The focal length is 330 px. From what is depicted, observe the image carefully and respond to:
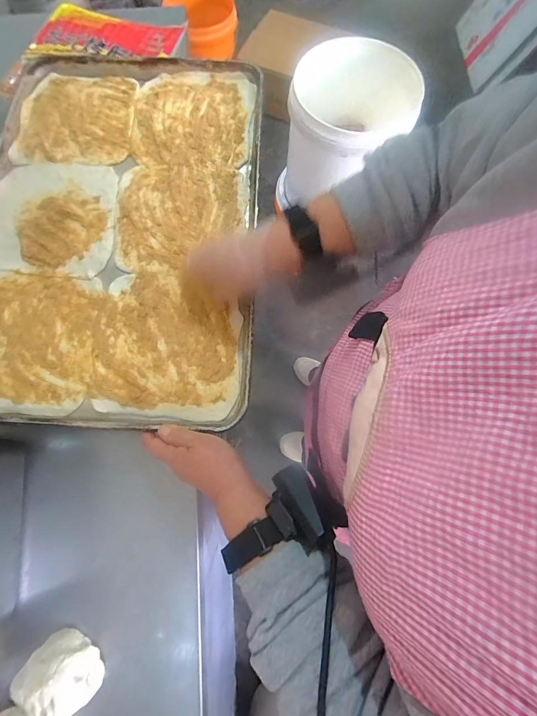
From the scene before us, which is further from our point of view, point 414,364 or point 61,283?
point 61,283

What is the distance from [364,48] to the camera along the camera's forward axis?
779 mm

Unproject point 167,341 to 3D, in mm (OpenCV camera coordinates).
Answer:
(-137, -25, 433)

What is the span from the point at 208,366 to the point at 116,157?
0.369 metres

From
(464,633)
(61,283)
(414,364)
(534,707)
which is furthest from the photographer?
(61,283)

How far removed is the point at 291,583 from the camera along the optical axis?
280mm

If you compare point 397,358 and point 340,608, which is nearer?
point 397,358

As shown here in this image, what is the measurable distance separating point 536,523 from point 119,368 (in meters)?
0.408

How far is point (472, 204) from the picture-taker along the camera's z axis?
0.206 meters

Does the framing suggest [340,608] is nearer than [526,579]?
No

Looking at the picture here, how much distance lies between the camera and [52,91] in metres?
0.514

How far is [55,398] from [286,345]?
0.972 metres

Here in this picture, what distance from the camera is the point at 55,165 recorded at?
0.476m

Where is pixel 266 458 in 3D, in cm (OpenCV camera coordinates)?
(-1.7, 35.7, 123.5)

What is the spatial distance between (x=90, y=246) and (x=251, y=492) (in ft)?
1.297

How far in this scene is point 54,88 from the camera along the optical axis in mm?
515

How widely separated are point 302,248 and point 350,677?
349 mm

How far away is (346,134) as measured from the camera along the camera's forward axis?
724 millimetres

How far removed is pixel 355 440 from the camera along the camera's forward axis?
0.233 m

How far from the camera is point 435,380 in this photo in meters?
0.187

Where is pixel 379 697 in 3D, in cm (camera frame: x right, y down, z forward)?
(7.0, 21.7, 23.3)

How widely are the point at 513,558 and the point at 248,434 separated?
3.765 feet

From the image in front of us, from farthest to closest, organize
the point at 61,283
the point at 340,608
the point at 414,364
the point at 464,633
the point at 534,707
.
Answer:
the point at 61,283
the point at 340,608
the point at 414,364
the point at 464,633
the point at 534,707
